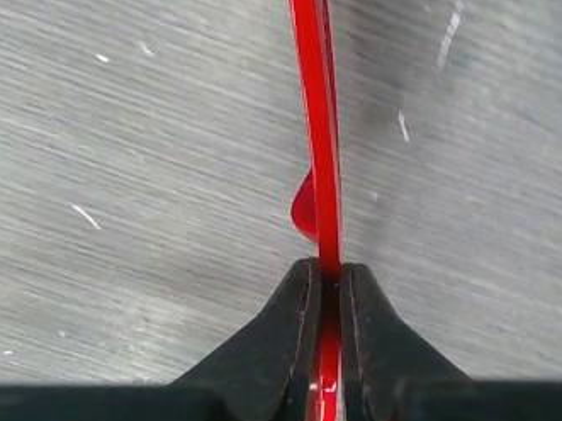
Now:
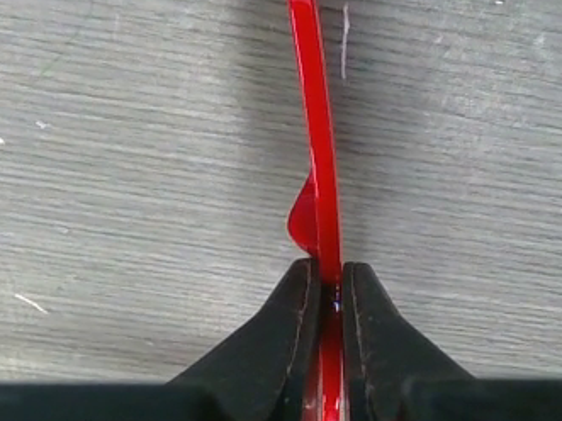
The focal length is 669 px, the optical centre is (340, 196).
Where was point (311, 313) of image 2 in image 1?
on the gripper
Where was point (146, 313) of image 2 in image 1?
[194, 246]
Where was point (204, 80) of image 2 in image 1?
hidden
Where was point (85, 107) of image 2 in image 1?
[193, 45]
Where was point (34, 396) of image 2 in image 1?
on the gripper
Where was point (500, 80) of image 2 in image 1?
out of view
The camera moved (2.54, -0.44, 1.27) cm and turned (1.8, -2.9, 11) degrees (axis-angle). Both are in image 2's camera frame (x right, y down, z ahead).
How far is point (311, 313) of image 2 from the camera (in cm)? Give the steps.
Same point in image 1: it moves with the camera, so can't triangulate
Estimated depth ≈ 11.7 cm
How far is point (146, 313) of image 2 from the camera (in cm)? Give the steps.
Same point in image 1: (194, 246)
Lens distortion: small
Without the rotation = (194, 246) rotated by (-1.8, 2.9, -11) degrees = (243, 290)
Shift in x = 243 - 146 = 97 px
Pixels from centre = 243 - 340 = -97 px
Depth = (focal length · move right - pixels from centre · move ahead) / shift = (669 · 2.54 - (-97) · 1.27) / 97 = (1699.26 - (-123.19)) / 97 = 1822.45 / 97 = 18.8 cm
